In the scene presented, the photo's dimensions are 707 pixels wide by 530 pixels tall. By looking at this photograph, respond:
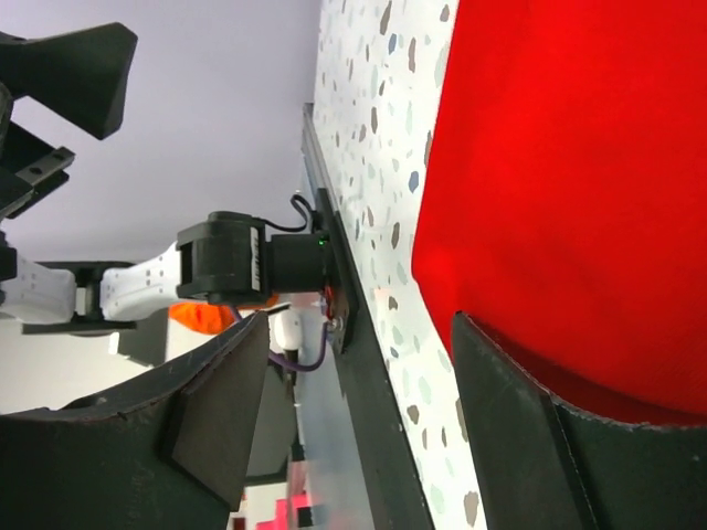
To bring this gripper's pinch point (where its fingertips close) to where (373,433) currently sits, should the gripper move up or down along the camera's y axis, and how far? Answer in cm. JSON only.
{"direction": "down", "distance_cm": 11.0}

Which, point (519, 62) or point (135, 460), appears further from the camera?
point (519, 62)

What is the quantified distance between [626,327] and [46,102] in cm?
32.0

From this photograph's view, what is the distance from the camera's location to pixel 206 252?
1.304 ft

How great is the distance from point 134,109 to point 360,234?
1.385 feet

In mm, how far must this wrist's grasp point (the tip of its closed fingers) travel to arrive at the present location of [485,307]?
44

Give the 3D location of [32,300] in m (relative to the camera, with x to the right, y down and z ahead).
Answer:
(-0.331, 0.029, 0.430)

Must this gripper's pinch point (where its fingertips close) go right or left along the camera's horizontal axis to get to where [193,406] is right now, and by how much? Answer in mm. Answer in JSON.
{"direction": "left", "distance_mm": 32}

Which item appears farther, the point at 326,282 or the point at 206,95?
the point at 206,95

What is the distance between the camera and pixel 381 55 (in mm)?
304

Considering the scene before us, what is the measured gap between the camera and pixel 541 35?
0.114 m

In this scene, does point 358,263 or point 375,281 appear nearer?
point 375,281

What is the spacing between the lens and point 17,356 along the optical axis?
58.48 inches

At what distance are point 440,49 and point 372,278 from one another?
0.584 ft

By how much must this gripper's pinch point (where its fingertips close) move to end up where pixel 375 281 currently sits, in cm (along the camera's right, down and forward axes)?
(1.1, -1.1, 19.0)

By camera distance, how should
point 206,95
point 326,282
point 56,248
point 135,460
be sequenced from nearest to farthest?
point 135,460 < point 326,282 < point 206,95 < point 56,248

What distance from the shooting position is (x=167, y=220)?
71.8 cm

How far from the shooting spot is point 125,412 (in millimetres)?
66

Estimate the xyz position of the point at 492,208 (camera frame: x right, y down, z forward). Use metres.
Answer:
(0.043, -0.021, 0.143)

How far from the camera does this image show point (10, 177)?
8.87 inches

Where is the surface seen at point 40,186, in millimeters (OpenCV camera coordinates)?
(-186, -49, 247)

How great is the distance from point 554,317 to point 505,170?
0.155 ft

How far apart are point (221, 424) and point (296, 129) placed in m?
0.617

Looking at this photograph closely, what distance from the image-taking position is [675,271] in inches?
3.52

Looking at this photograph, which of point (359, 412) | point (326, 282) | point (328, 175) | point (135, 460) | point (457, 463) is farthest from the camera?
point (328, 175)

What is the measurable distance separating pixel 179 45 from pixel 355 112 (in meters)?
0.322

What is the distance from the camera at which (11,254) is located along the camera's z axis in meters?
0.389
